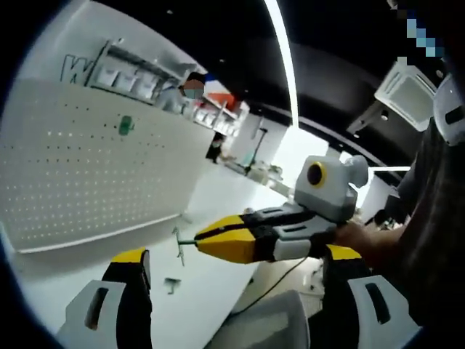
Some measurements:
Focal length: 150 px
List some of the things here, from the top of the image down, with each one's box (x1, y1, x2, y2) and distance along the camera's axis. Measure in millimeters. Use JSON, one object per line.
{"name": "white storage bin", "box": [115, 72, 137, 92], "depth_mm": 1379}
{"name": "white storage bin", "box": [132, 78, 156, 99], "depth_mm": 1676}
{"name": "white storage bin", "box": [204, 113, 215, 126], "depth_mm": 3420}

